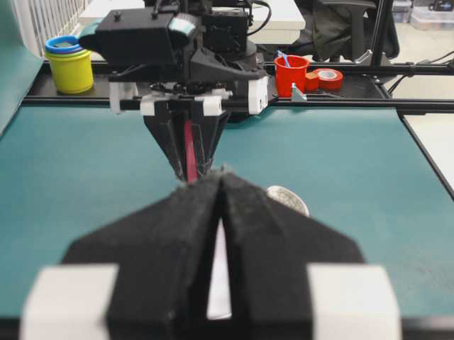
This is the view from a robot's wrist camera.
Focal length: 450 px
**gripper aperture needed for the yellow tub? Report lengths in centimetres.**
7.0 cm

**Estimate, in the real 3D scene, the distance from the red cup located at (291, 74) to the yellow tub located at (70, 67). Report lengths in centimetres.**
39.5 cm

